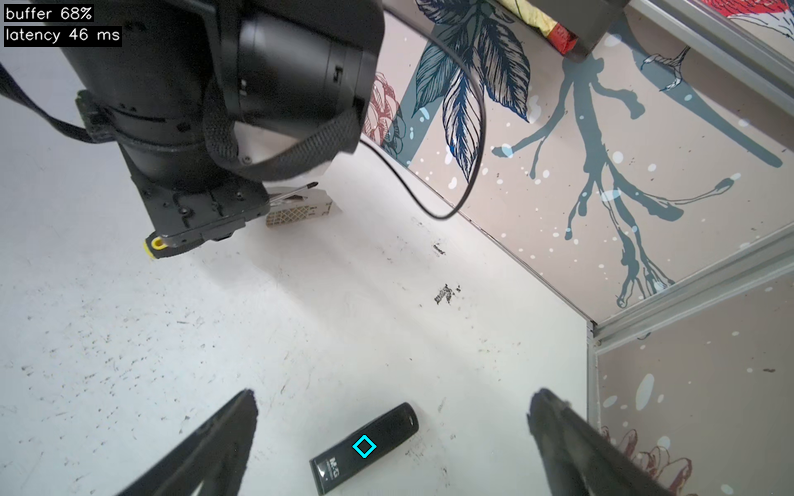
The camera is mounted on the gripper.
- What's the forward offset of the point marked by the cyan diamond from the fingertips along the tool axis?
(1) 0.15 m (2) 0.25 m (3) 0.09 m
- 3
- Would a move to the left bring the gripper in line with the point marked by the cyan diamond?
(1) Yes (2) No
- 1
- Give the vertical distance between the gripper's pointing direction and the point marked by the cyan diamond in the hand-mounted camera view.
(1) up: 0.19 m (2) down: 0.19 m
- 2
